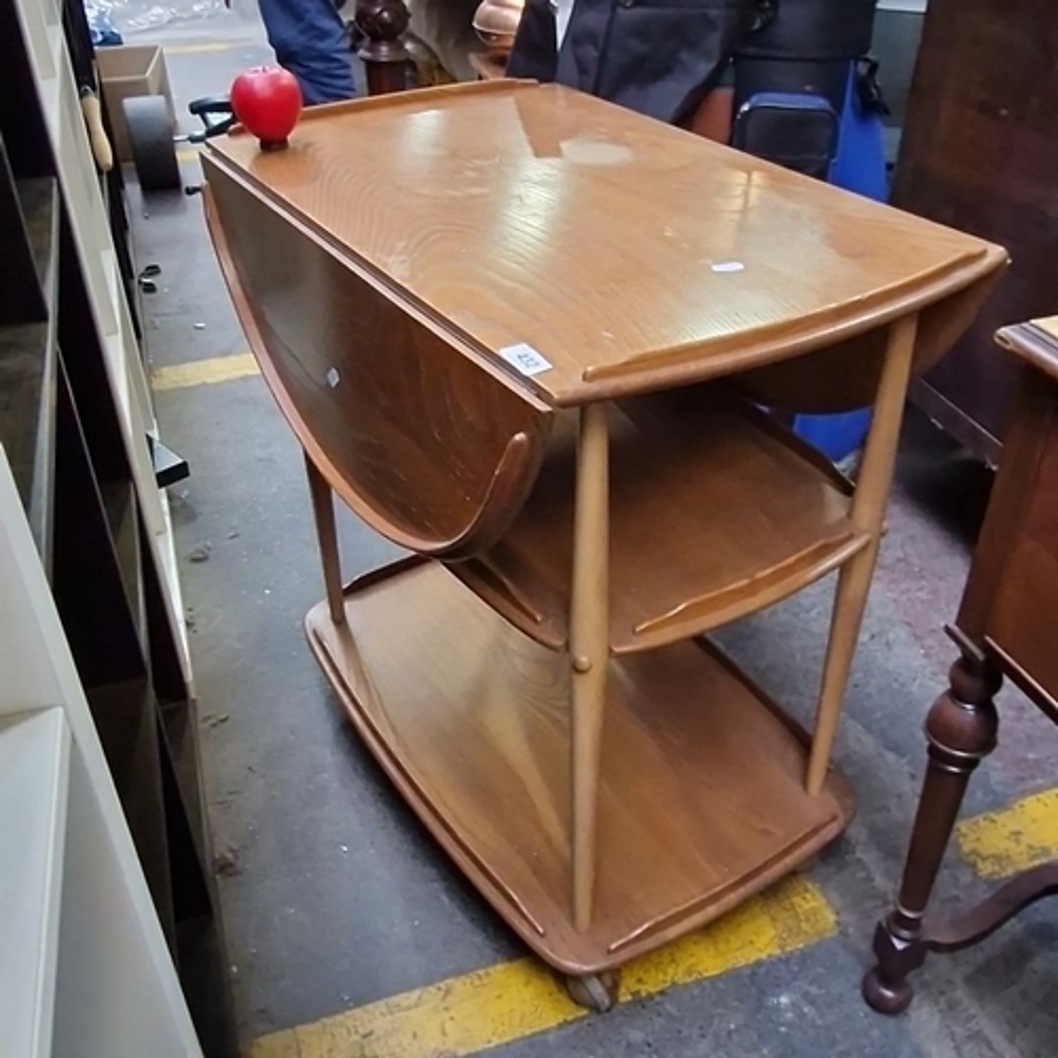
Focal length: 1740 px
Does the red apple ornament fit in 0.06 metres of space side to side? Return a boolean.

false

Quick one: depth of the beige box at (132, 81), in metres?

Maybe 3.73 metres.

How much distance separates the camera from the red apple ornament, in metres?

Approximately 1.75 metres.

